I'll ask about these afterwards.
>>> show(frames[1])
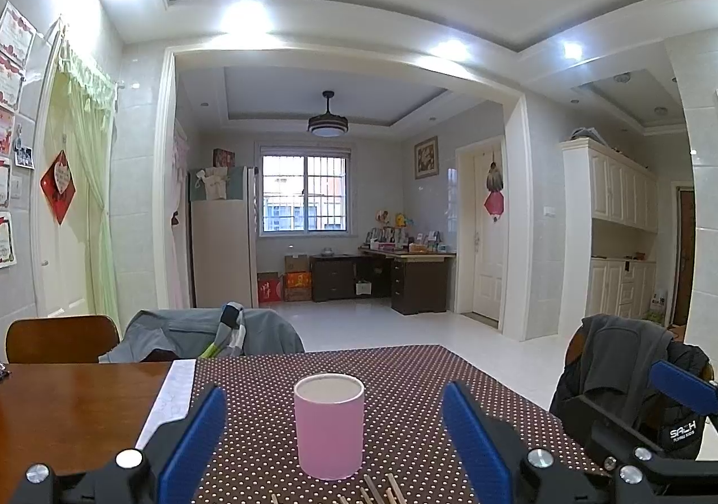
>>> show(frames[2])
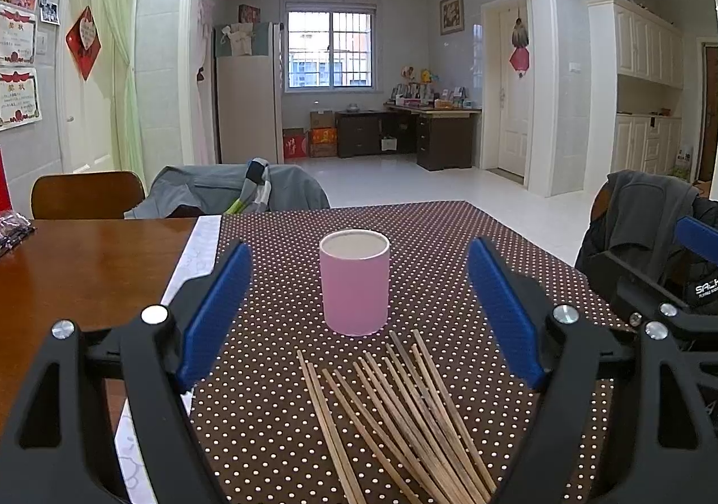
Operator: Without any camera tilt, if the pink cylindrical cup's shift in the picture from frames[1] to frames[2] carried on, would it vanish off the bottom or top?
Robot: Top.
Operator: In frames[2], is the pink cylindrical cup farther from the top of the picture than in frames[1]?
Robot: No.
